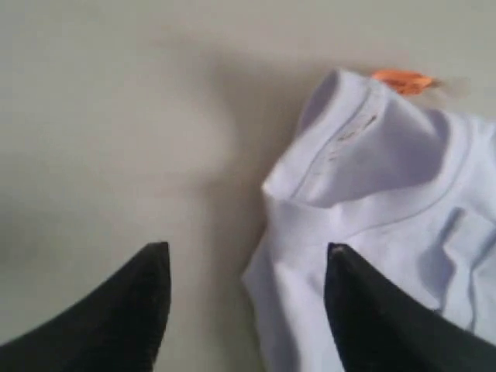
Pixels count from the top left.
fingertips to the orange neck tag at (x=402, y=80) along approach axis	0.104 metres
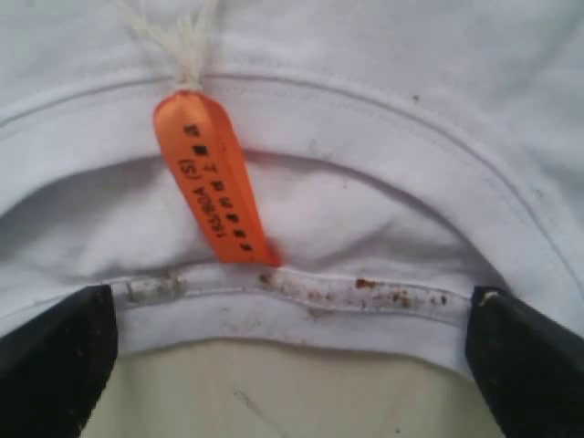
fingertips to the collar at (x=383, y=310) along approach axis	0.011 metres
